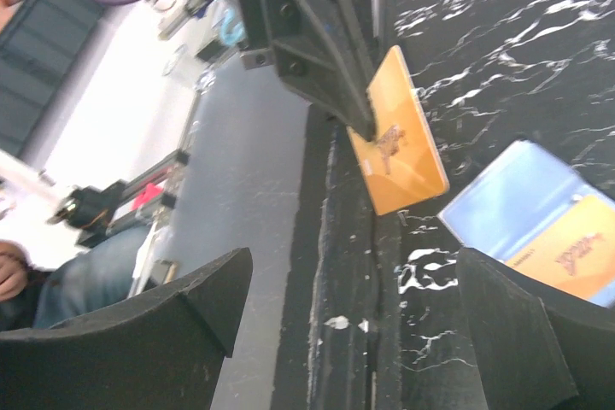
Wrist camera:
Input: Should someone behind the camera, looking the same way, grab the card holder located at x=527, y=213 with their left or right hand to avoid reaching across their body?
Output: Right.
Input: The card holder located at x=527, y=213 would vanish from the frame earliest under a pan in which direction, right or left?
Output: Left.
